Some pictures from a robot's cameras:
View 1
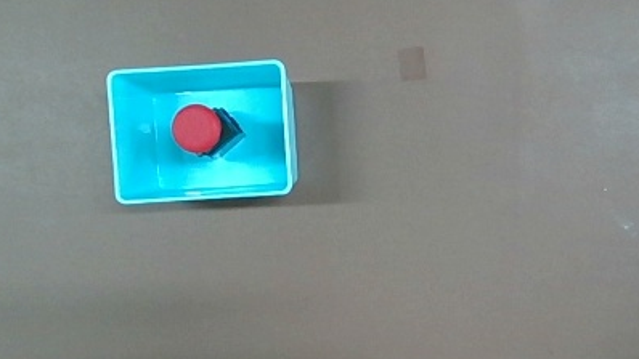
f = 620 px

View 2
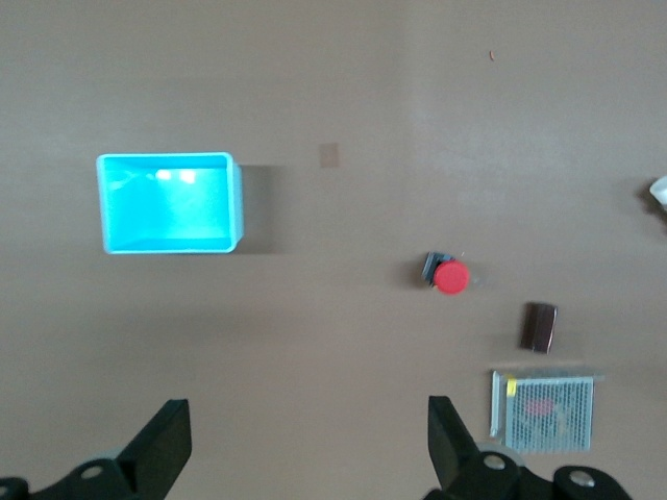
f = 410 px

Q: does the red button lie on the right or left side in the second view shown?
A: right
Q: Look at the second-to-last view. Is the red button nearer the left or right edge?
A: left
